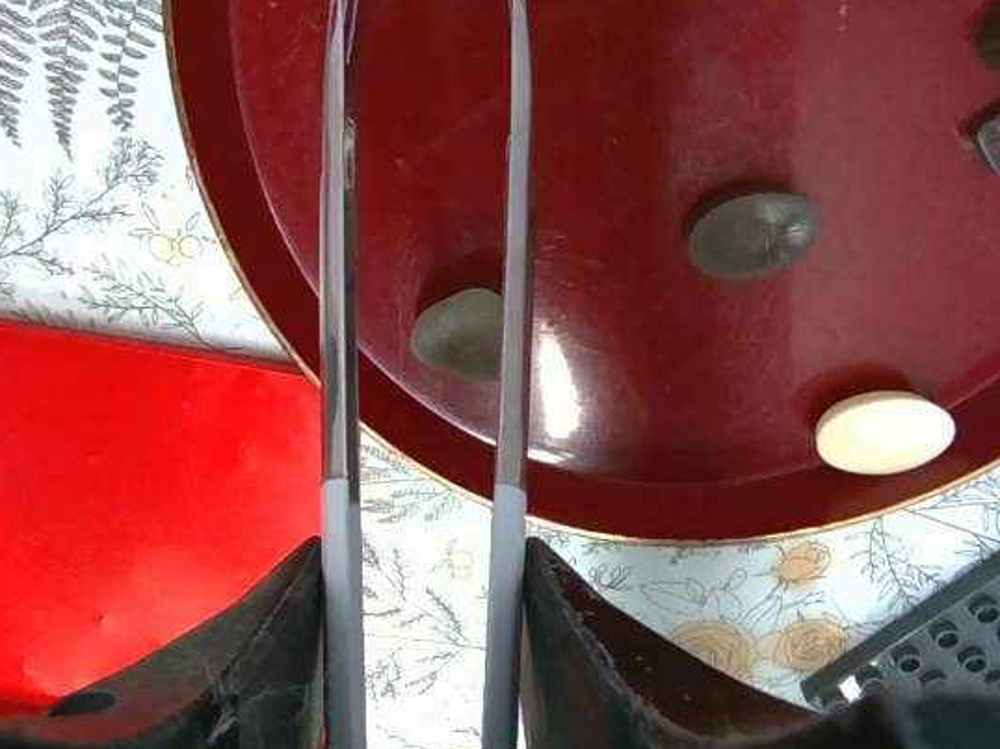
Imagine arms parked at each side of the frame. Which arm, right or left, would need to stretch less to reach the round red plate at (986, 290)?
right

Would someone who claims the round red plate at (986, 290) lies right of the image centre be mistaken?
no

